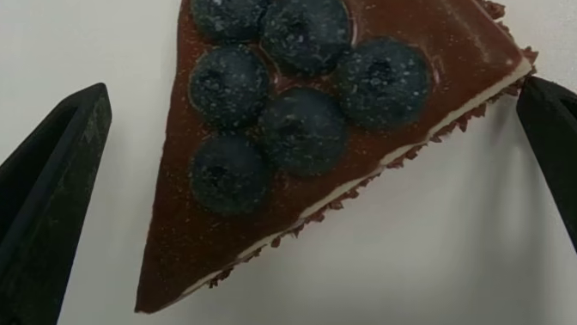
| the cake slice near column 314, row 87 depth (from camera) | 4.3 inches |
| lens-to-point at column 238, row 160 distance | 4.3 inches |
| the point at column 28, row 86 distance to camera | 7.2 inches |
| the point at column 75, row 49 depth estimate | 7.0 inches |
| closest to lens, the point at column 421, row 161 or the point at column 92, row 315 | The point at column 421, row 161 |
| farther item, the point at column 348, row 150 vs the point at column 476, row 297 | The point at column 476, row 297 |
